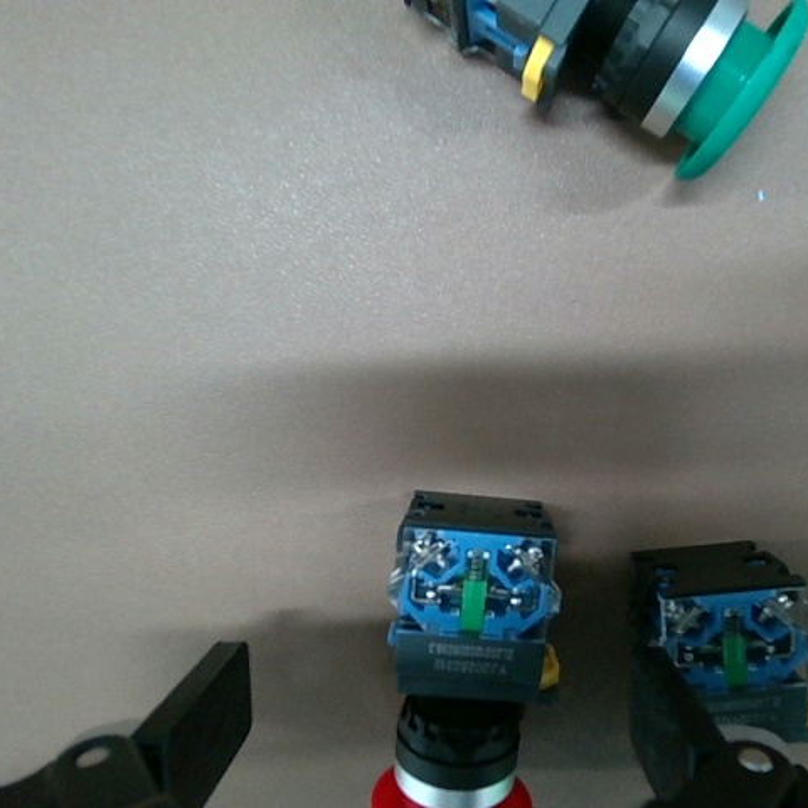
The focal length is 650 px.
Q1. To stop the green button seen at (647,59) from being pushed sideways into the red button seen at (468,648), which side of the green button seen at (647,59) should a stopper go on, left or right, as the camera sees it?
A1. Left

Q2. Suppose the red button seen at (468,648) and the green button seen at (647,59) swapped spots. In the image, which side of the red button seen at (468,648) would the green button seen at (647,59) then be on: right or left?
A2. Left

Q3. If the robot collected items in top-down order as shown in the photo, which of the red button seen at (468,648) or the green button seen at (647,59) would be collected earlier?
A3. The green button

